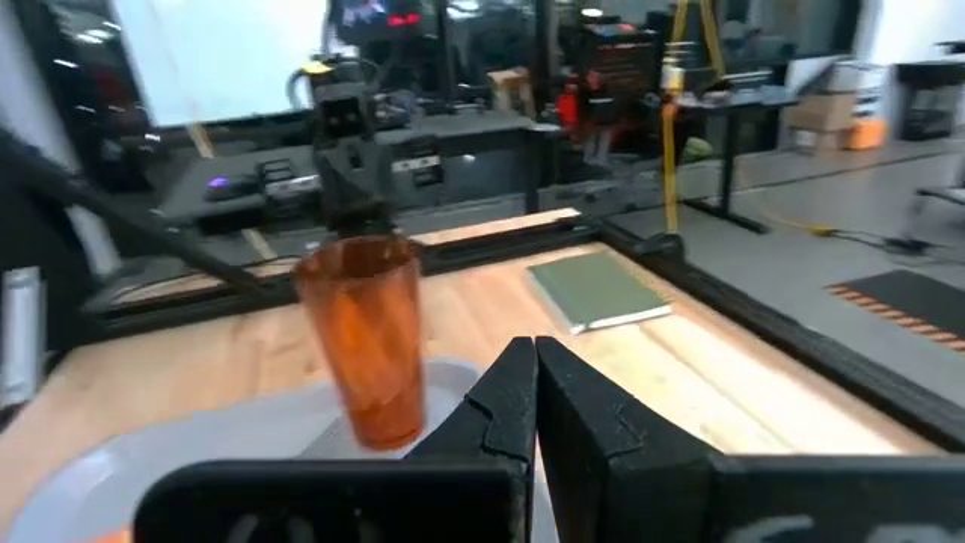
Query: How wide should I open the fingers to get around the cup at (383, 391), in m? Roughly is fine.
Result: 0.07 metres
